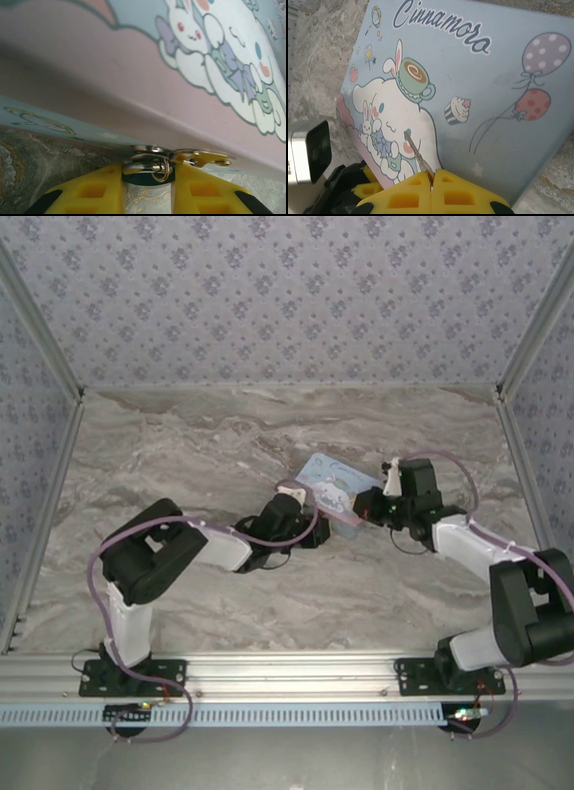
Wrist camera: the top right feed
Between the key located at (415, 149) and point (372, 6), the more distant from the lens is point (372, 6).
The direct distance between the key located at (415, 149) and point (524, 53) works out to 8 cm.
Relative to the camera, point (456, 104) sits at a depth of 10 cm.
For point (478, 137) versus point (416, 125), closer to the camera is point (478, 137).
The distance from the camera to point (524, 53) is 8 cm.
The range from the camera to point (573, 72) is 7 cm.
